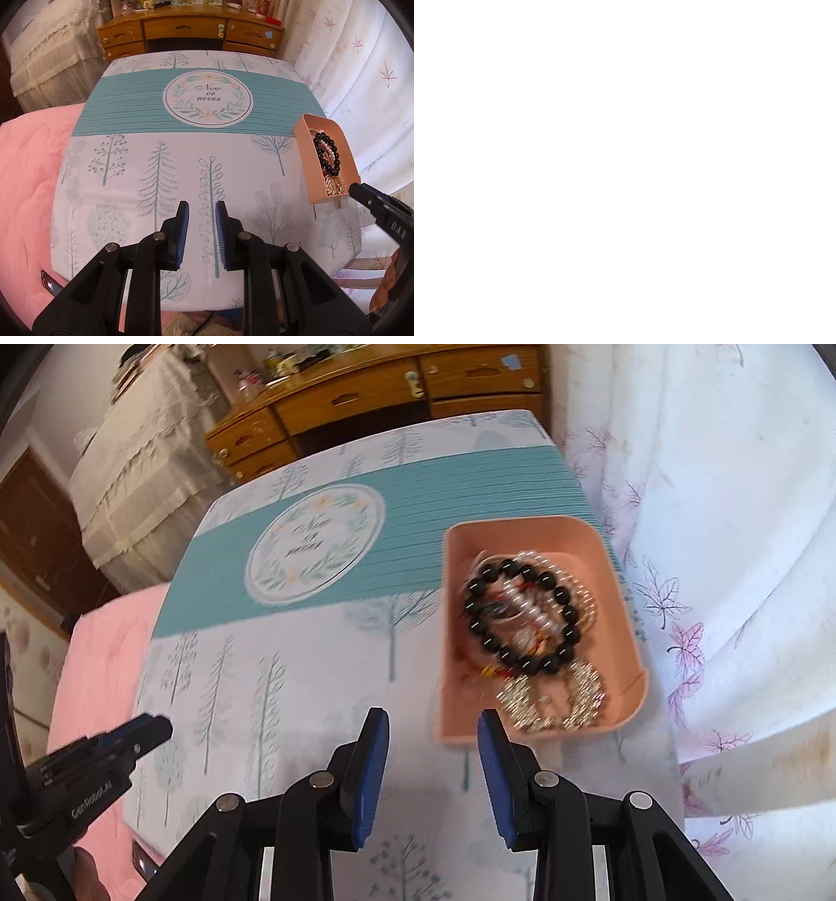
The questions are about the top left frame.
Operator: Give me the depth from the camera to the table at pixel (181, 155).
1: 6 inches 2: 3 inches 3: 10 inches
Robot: 3: 10 inches
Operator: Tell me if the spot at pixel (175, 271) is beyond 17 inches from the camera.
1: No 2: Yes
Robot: 1: No
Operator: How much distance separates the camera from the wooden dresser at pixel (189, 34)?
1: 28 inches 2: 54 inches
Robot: 1: 28 inches
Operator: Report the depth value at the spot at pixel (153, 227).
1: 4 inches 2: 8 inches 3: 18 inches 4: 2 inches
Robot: 2: 8 inches
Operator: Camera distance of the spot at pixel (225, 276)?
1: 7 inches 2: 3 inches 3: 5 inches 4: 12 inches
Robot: 1: 7 inches
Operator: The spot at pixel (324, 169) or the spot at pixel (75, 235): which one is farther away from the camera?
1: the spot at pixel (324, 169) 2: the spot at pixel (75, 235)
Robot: 1: the spot at pixel (324, 169)
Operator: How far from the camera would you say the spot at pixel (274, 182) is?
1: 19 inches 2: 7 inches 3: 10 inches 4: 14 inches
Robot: 3: 10 inches
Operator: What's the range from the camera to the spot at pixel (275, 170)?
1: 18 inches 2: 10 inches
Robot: 2: 10 inches
